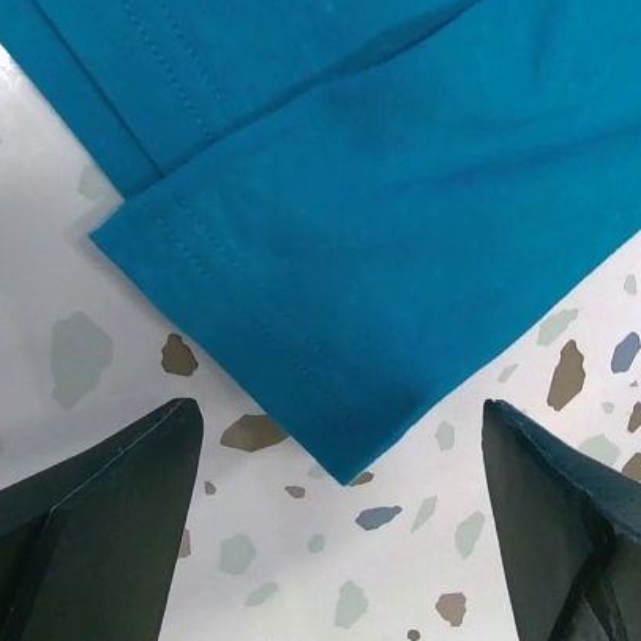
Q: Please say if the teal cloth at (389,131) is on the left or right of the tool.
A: right
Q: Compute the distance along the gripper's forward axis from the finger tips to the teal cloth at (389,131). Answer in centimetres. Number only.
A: 5.8
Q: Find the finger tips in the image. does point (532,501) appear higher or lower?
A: lower
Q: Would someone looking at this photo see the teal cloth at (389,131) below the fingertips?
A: no
